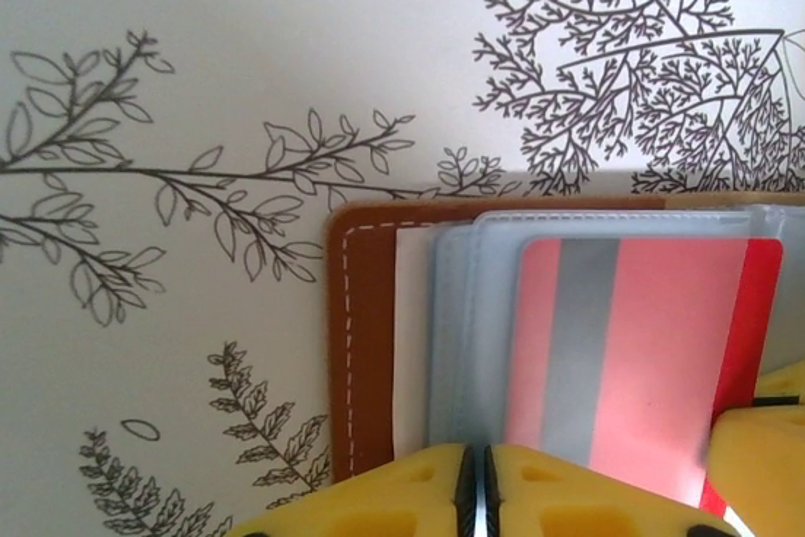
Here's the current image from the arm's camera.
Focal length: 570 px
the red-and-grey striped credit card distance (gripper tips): 4 centimetres
